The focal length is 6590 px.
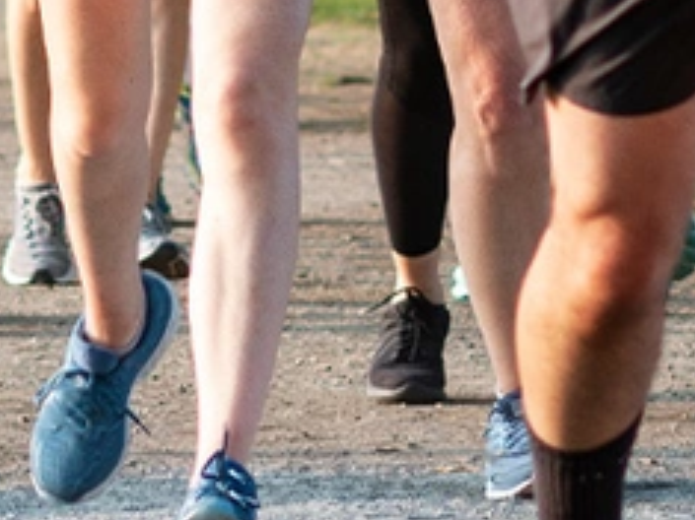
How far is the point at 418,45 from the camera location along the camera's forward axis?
493 inches

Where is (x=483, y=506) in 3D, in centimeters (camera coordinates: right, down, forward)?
(23, 41, 1101)

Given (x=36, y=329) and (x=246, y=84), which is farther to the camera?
(x=36, y=329)

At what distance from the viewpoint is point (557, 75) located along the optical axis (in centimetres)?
700

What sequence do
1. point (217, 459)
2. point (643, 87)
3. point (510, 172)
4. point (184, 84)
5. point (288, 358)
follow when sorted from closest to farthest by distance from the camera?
point (643, 87) < point (217, 459) < point (510, 172) < point (288, 358) < point (184, 84)

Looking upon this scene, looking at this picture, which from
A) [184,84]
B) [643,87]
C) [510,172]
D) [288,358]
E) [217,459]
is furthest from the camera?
[184,84]

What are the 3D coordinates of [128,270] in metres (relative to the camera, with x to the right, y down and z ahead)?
(-0.34, 0.02, 10.24)

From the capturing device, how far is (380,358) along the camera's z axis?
13.1m

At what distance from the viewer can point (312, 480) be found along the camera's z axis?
11444 mm

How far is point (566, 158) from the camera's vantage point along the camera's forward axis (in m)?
7.07

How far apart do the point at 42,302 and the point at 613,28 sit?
8812mm

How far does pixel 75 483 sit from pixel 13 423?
2395mm

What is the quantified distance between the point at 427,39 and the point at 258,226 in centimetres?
306

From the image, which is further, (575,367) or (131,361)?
(131,361)

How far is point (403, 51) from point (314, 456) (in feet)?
3.29

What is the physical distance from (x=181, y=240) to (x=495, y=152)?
7009mm

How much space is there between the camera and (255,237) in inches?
372

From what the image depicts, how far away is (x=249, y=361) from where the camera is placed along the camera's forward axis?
30.8ft

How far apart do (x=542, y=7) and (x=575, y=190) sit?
200 millimetres

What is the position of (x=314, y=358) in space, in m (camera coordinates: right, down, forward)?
(-0.07, 0.21, 14.07)

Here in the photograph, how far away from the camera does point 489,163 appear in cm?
1090

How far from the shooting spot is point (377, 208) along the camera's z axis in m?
19.2
